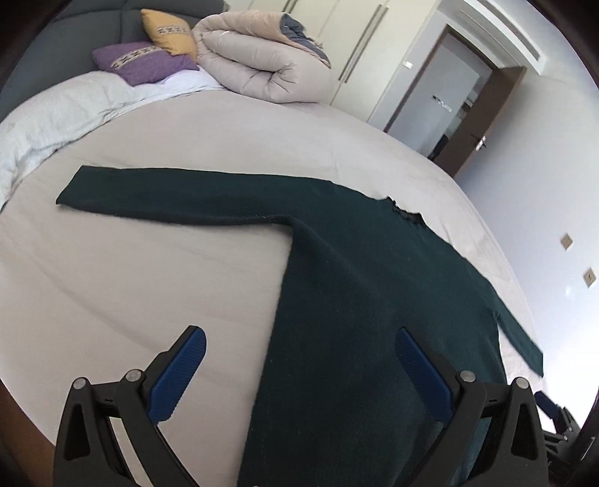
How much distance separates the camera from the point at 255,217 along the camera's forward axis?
0.961 ft

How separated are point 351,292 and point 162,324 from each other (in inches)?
8.20

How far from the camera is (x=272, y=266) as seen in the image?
27.0 centimetres

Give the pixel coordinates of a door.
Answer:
(483, 124)

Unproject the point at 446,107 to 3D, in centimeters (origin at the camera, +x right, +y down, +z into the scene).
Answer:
(239.5, -245.8, 255.6)

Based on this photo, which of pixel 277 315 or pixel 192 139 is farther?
pixel 192 139

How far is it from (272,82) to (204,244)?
33.97 inches

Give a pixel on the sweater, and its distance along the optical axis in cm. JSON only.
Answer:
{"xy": [356, 299], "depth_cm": 26.1}

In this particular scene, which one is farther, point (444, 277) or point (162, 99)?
point (162, 99)

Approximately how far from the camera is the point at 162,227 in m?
0.244

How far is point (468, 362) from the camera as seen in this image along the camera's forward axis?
0.854 ft

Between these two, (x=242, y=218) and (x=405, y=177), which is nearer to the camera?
(x=242, y=218)

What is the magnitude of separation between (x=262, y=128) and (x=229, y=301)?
20.62 inches

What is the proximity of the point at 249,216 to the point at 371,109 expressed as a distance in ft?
7.304

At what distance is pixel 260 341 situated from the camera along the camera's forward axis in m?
0.206

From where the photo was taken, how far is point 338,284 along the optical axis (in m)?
0.267

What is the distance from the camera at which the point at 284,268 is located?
27.4 cm

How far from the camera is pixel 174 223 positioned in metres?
0.254

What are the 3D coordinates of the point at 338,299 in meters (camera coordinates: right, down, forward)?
(0.044, 0.046, 0.254)
